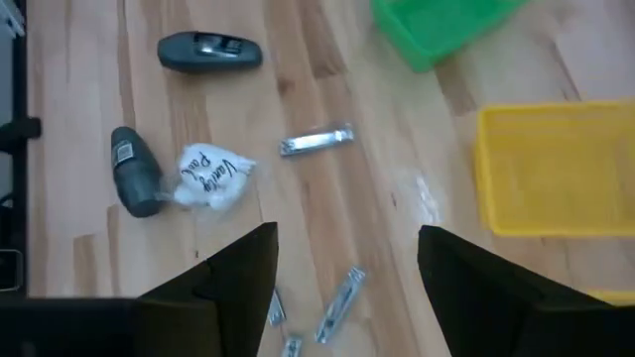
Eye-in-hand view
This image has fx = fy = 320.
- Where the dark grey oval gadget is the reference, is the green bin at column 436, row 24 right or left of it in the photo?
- right
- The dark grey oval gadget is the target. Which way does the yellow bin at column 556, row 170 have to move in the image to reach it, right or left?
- left
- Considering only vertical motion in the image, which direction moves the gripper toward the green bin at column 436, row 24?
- up
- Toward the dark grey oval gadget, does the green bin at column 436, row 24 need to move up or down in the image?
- down
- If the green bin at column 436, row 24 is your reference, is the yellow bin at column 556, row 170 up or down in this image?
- down
